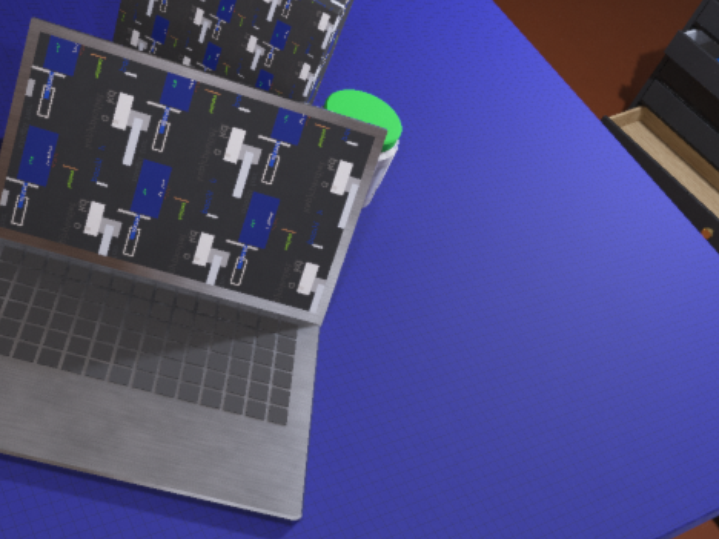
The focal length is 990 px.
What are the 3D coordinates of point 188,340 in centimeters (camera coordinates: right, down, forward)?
(-14.6, 6.0, 83.8)

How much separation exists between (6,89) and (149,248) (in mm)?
265

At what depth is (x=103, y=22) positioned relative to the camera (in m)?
1.112

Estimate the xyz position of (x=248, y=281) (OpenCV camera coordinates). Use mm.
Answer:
(-100, 11, 881)

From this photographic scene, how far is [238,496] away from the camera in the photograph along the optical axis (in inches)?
29.68

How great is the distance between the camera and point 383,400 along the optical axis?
885 mm

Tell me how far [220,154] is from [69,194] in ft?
0.435

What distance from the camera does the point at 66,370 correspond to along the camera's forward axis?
775 millimetres

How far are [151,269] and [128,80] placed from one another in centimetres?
16.5

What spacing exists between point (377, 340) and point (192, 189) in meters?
0.226

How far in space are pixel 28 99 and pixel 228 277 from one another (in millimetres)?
225

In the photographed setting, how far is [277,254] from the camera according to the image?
876 millimetres

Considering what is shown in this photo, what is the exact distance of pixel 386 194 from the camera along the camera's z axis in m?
1.081

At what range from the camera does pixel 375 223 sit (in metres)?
1.043

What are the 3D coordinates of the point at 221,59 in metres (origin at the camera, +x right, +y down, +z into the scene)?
(-0.118, -0.180, 0.846)

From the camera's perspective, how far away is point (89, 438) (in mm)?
743

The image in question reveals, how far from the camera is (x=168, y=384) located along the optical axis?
2.622ft
